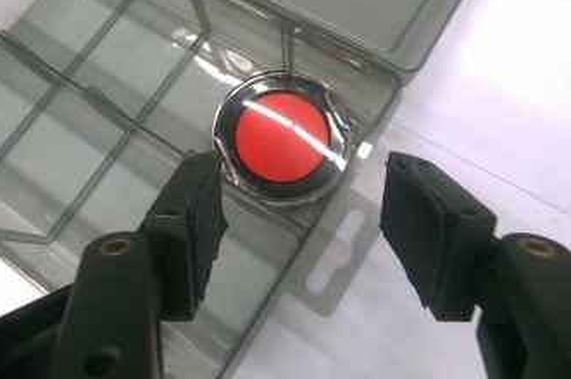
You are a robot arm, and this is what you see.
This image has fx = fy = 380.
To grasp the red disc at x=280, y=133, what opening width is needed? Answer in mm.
40

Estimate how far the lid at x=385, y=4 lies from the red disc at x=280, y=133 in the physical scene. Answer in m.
0.089

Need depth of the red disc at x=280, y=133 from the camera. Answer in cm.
16.1

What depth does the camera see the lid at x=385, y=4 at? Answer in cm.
18.6

